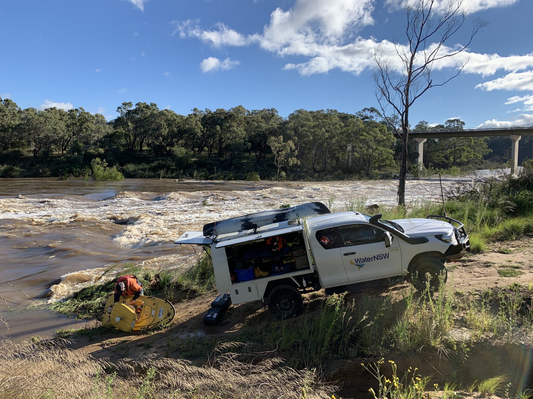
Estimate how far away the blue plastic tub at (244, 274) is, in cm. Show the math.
Endpoints: (237, 276), (254, 273)
Physical size ≈ 33.6 cm
Size in the image = sqrt((254 - 237)^2 + (276 - 273)^2) = 17 px
Focal length ≈ 330 px
Depth = focal length * physical size / size in the image = 330 * 33.6 / 17 = 652.2 cm
